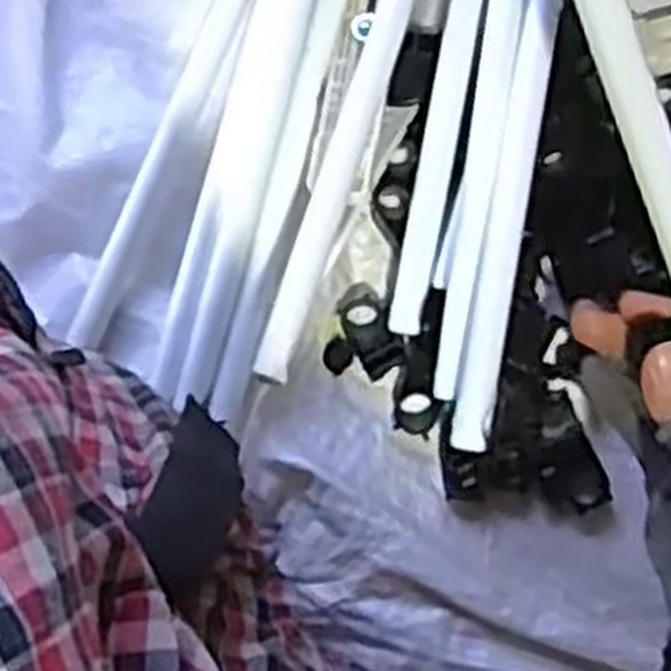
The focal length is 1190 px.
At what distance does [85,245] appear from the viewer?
62.0cm

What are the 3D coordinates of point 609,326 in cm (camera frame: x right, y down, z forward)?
(10.6, -0.3, 46.2)

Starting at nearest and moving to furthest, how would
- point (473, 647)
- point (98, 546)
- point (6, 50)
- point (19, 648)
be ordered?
1. point (19, 648)
2. point (98, 546)
3. point (473, 647)
4. point (6, 50)

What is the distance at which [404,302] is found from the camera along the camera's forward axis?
0.579 meters

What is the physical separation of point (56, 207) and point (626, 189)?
0.964ft

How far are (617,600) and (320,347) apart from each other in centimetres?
18.9

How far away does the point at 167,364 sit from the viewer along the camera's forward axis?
58.9cm

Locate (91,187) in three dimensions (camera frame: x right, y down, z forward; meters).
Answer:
(-0.126, -0.077, 0.619)

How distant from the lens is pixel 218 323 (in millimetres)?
580

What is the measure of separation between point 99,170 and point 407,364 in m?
0.189

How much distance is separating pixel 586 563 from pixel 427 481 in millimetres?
87

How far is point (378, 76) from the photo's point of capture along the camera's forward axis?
0.585 m

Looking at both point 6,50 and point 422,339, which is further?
point 6,50

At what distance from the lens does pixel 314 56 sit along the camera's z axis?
58.6cm

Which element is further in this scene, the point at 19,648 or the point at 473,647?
the point at 473,647

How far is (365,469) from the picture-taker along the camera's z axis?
0.590m

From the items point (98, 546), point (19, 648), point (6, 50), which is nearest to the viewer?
point (19, 648)

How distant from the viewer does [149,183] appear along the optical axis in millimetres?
619

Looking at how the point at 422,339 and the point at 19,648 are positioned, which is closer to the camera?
the point at 19,648

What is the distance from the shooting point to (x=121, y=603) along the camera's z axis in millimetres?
358

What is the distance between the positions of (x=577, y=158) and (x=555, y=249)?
0.049 meters

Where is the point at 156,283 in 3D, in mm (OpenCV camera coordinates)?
(-92, -27, 623)

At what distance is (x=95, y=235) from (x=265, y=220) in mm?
99
